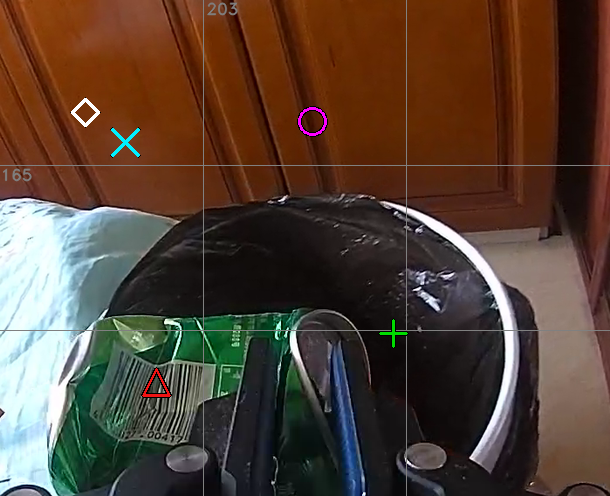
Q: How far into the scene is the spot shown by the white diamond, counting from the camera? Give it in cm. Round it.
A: 86
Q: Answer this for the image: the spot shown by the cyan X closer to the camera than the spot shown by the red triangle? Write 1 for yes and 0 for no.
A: 0
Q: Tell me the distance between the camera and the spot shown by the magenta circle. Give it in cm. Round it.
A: 82
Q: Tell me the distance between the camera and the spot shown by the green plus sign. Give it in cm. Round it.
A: 31
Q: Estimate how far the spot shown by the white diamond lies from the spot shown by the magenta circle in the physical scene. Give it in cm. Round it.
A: 40
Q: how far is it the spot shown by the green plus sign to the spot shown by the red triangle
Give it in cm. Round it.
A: 19
